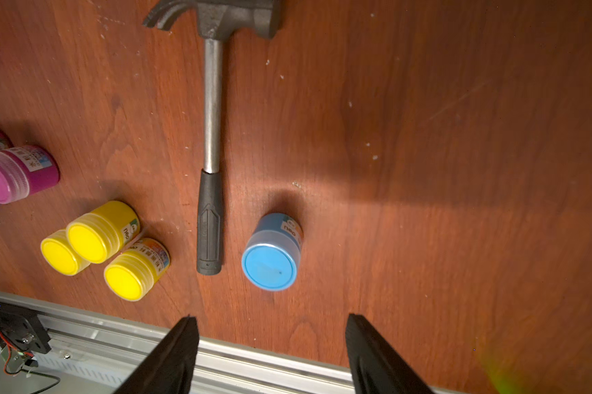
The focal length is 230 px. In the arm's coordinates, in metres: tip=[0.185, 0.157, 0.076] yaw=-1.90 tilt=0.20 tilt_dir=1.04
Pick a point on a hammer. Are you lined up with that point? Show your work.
Hammer: pixel (224, 16)
Where the gripper would land: (287, 270)
Gap right in the image ≈ -0.032 m
Gap up in the image ≈ 0.113 m
Image right, in the arm's axes = (cos(yaw), sin(yaw)) = (cos(-1.90), sin(-1.90)) = (-0.323, -0.946)
Image up, in the arm's axes = (-sin(yaw), cos(yaw)) = (0.946, -0.323)
Move = gap right × image right + gap up × image up = -0.032 × (-0.323, -0.946) + 0.113 × (0.946, -0.323) = (0.117, -0.006) m
New position = tip + move = (0.185, 0.157) + (0.117, -0.006) = (0.302, 0.151) m
Length of the move = √(0.117² + (-0.006)²) = 0.117 m
Lined up (within 0.02 m)? 0.117 ≥ 0.02, so no
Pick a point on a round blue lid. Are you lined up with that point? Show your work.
Round blue lid: pixel (267, 264)
Where the gripper would land: (287, 270)
Gap right in the image ≈ -0.011 m
Gap up in the image ≈ 0.002 m
Image right, in the arm's axes = (cos(yaw), sin(yaw)) = (cos(-1.90), sin(-1.90)) = (-0.323, -0.946)
Image up, in the arm's axes = (-sin(yaw), cos(yaw)) = (0.946, -0.323)
Move = gap right × image right + gap up × image up = -0.011 × (-0.323, -0.946) + 0.002 × (0.946, -0.323) = (0.005, 0.010) m
New position = tip + move = (0.185, 0.157) + (0.005, 0.010) = (0.190, 0.167) m
Length of the move = √(0.005² + 0.010²) = 0.011 m
Lined up (within 0.02 m)? 0.011 < 0.02, so yes
